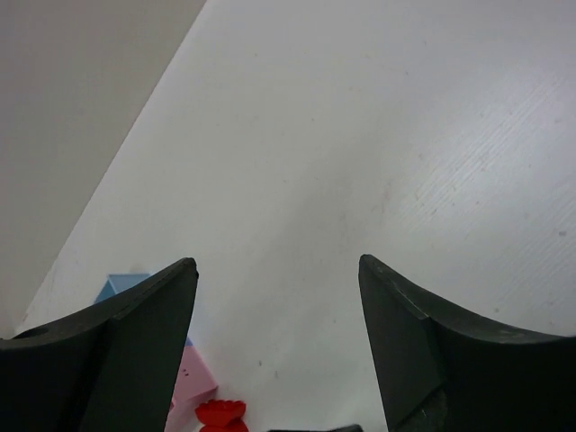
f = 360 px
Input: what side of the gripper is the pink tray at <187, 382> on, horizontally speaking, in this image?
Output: left
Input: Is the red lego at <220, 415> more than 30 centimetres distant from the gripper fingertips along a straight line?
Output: yes
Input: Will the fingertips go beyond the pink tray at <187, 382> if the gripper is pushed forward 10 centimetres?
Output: yes
